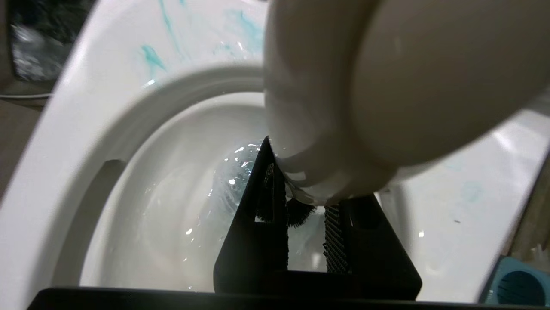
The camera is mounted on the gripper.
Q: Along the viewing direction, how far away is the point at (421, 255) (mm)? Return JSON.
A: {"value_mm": 217}
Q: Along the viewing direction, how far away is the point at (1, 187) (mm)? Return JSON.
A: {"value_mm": 567}
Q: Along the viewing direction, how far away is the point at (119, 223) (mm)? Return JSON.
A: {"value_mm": 288}
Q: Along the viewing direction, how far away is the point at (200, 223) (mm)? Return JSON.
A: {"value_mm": 360}
